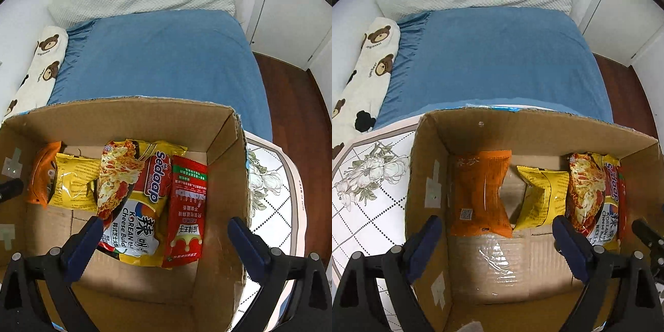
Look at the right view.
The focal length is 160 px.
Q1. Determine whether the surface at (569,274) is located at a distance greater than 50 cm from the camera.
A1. No

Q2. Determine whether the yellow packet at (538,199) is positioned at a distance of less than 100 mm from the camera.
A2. No

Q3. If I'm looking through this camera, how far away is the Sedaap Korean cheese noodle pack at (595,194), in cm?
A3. 18.1

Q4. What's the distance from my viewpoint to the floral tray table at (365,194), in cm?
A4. 17.7

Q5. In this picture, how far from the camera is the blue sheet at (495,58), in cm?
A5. 59.6

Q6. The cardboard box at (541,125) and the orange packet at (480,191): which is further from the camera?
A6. orange packet

